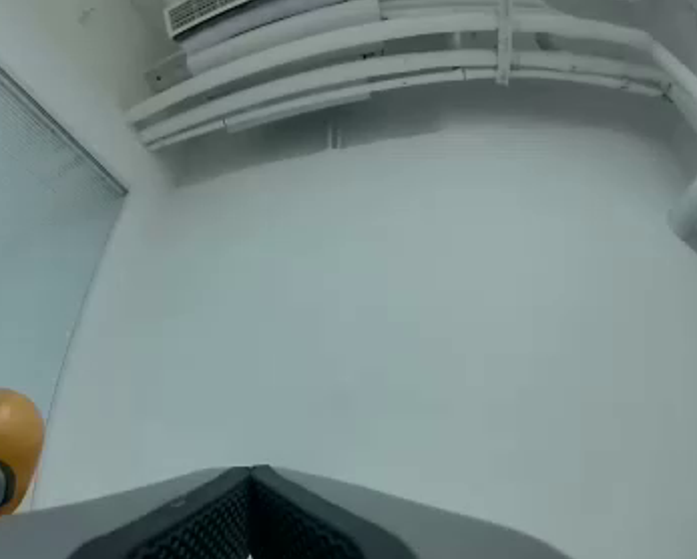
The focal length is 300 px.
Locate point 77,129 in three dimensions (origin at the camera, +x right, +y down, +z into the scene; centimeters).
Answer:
(-131.6, -84.6, 110.2)

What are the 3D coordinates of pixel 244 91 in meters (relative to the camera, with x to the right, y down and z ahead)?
(-0.505, -1.038, 1.475)

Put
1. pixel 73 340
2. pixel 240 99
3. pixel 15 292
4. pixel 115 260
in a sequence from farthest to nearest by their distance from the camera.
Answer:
pixel 240 99, pixel 115 260, pixel 73 340, pixel 15 292

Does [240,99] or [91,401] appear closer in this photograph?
[91,401]

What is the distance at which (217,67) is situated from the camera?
1340mm

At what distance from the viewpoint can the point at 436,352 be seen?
1.066m

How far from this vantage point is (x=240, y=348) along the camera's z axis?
118.0 cm

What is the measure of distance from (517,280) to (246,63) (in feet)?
5.110

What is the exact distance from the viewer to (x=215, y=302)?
1.319m

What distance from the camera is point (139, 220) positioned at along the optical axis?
1.539m

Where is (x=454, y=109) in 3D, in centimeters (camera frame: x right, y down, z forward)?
(64.6, -97.1, 171.9)

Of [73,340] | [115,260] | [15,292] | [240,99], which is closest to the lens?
[15,292]

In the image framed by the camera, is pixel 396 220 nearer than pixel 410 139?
Yes

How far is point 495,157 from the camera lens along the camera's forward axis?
4.859ft

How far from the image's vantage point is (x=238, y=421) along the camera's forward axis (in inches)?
40.32

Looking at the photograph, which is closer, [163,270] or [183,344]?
[183,344]

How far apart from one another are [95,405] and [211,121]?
67.62 inches

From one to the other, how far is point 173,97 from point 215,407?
167.3cm

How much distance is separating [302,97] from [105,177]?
1.176m

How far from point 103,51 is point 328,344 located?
2.156 m

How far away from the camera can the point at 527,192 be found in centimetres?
135.1

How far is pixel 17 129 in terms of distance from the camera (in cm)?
78.6

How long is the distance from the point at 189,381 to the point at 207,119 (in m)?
1.475
